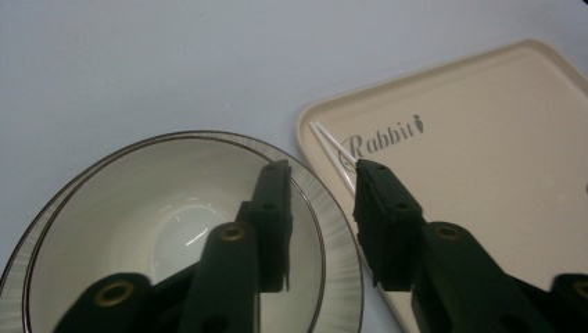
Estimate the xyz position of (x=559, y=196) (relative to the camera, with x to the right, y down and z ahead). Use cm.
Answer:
(25.2, 2.8, 28.4)

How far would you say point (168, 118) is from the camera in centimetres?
23.6

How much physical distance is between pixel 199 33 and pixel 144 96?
3.37 inches

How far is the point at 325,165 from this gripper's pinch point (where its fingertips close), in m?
0.13

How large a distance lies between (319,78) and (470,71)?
185mm

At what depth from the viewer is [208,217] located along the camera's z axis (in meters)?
0.20

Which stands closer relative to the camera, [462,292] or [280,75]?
[462,292]

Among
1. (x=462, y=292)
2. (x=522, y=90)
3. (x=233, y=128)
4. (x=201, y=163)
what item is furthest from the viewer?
(x=522, y=90)

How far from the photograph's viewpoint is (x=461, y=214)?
9.87 inches

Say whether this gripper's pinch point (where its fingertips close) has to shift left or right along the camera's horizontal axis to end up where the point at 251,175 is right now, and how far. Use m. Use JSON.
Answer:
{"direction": "left", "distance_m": 0.033}

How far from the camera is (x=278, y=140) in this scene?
24.8 centimetres

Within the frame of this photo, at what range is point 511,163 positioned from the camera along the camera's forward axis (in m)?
0.29

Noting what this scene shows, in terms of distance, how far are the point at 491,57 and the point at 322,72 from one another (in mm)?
223

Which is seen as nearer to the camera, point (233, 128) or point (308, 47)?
point (233, 128)

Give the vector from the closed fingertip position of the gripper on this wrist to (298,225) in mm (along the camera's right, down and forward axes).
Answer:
(-8, 20, 28)

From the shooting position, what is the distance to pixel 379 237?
0.08 meters

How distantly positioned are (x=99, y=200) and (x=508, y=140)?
351mm

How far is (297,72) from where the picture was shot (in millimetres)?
286

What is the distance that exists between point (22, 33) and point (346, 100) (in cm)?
27.3

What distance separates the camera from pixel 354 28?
335 millimetres

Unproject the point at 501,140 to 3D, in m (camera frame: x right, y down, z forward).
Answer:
(0.208, -0.026, 0.301)

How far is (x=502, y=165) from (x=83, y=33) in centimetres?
39.7

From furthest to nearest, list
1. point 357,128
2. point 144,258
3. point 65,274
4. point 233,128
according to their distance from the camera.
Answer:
point 357,128
point 233,128
point 144,258
point 65,274

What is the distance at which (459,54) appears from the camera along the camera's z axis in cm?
35.5

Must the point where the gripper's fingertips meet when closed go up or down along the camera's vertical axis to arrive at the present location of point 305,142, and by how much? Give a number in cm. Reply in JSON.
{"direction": "up", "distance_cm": 2.7}

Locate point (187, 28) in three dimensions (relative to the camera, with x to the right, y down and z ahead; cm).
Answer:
(-10.1, -13.0, 28.2)

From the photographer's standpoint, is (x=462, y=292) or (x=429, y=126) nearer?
(x=462, y=292)
